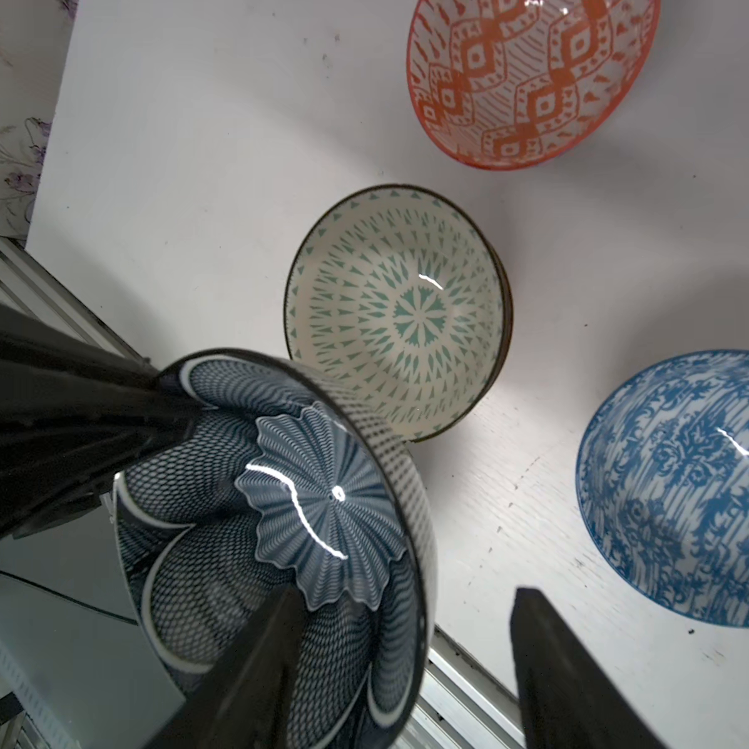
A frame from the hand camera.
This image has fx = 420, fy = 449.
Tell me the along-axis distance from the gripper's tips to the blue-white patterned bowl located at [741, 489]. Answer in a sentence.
The fingertips would draw level with the blue-white patterned bowl located at [741, 489] after a forward move of 11.0 cm.
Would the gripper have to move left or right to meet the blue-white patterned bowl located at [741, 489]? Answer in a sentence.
For alignment with the blue-white patterned bowl located at [741, 489], the direction of travel is right.
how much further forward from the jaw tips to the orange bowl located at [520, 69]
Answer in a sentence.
The along-axis distance from the fingertips to the orange bowl located at [520, 69] works out to 23.1 cm.
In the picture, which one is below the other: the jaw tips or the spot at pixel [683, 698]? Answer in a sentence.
In the picture, the spot at pixel [683, 698] is below the jaw tips.
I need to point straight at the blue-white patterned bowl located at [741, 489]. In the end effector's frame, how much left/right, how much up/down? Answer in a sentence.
The alignment correction needed for the blue-white patterned bowl located at [741, 489] in gripper coordinates is 17.9 cm to the right and 6.2 cm down.
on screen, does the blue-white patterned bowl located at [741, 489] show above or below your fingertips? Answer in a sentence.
In the shot, the blue-white patterned bowl located at [741, 489] is above the fingertips.
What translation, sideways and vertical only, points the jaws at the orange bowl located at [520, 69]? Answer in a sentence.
Aligning the claw with the orange bowl located at [520, 69] in the end effector's frame takes 7.0 cm to the right and 12.5 cm up.
